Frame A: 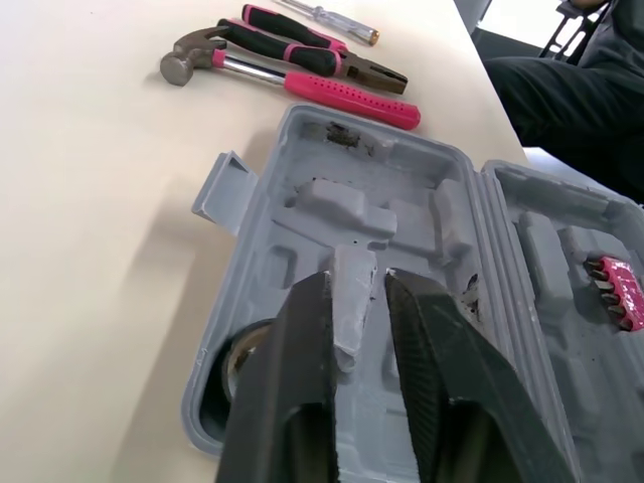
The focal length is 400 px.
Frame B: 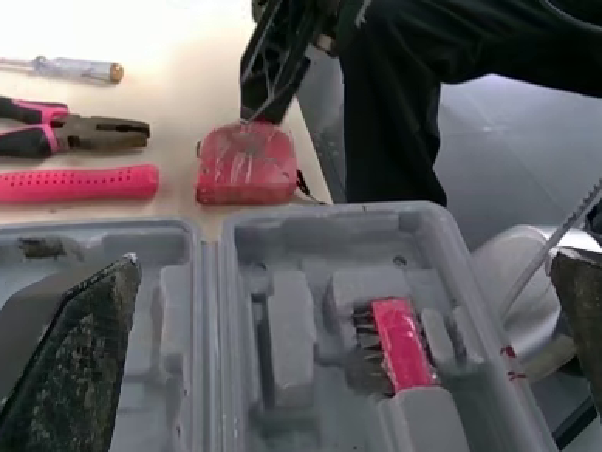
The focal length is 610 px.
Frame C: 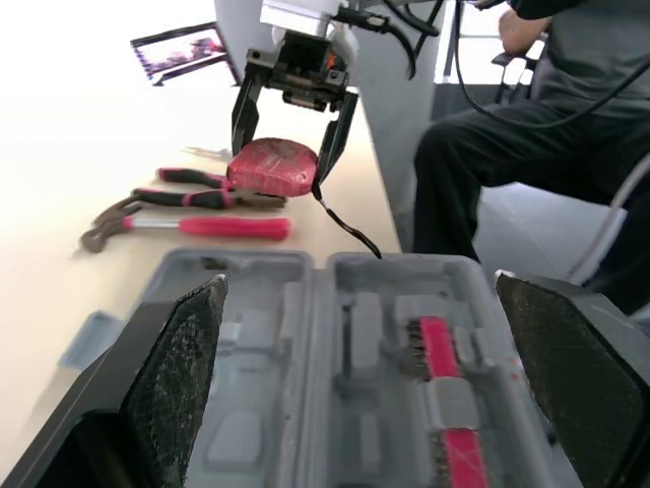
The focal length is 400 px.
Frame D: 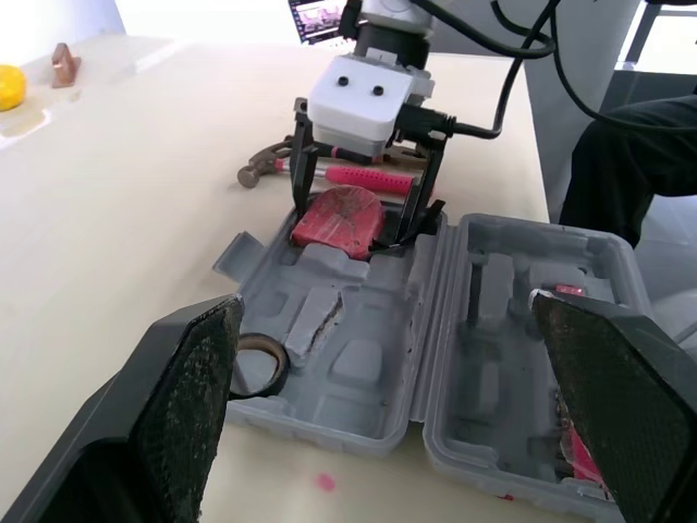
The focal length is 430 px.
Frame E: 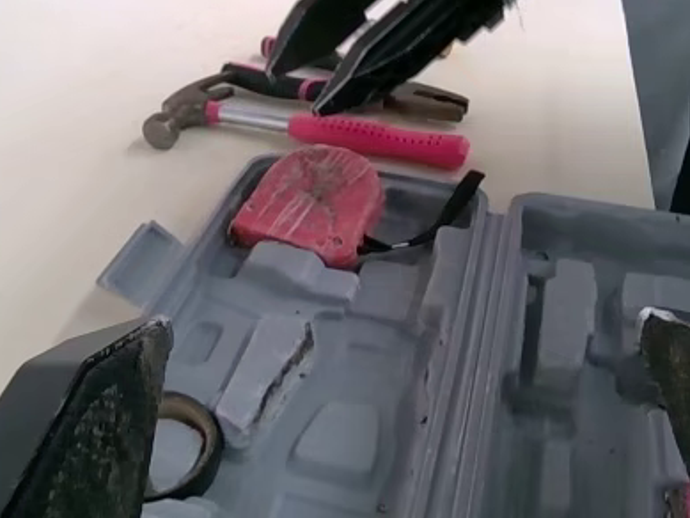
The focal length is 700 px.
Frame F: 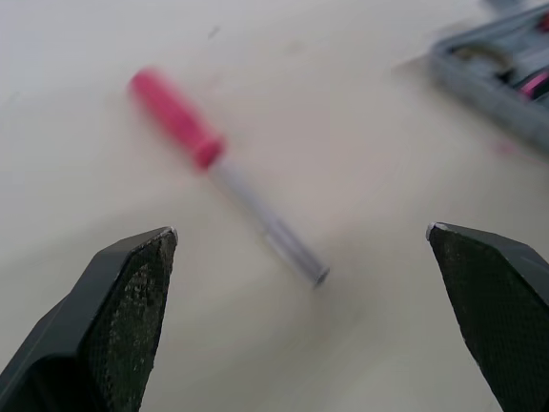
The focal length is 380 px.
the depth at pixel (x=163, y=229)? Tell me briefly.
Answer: 9.7 centimetres or so.
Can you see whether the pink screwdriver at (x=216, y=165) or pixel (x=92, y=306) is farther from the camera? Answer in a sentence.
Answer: That's the pink screwdriver at (x=216, y=165).
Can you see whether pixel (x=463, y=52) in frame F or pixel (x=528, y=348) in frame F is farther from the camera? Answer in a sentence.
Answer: It's pixel (x=463, y=52) in frame F.
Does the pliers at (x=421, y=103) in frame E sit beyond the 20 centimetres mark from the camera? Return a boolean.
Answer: True
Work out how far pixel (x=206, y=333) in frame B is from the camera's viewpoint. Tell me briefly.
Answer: 24.4 centimetres from the camera.
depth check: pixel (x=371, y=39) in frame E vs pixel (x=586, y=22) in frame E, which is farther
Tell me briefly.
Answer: Pixel (x=586, y=22) in frame E, I'd say.
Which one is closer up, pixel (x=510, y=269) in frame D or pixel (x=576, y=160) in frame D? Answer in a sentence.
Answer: I'd say pixel (x=510, y=269) in frame D.
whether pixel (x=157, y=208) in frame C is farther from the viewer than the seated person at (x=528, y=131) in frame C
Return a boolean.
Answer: False
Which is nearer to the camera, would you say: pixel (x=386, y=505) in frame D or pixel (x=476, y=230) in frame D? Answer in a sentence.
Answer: Pixel (x=386, y=505) in frame D is closest.
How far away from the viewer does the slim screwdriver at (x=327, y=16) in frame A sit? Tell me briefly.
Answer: 38.5 centimetres.
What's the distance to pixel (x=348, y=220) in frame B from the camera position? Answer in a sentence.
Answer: The camera is 30.2 centimetres from pixel (x=348, y=220) in frame B.
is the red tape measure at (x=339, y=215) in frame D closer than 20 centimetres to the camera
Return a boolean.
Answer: False
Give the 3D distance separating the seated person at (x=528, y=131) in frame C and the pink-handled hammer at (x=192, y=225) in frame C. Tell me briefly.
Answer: ~88.1 centimetres
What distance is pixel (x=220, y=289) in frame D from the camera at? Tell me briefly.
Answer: About 29.2 centimetres from the camera.
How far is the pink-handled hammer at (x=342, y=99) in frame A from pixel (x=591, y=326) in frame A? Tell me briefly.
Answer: approx 20.4 centimetres
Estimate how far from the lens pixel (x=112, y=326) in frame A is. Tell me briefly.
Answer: About 14.5 centimetres from the camera.
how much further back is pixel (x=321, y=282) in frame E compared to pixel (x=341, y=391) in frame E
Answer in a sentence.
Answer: Depth difference is 3.9 centimetres.
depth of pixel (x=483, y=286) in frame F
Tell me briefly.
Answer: 7.9 centimetres.
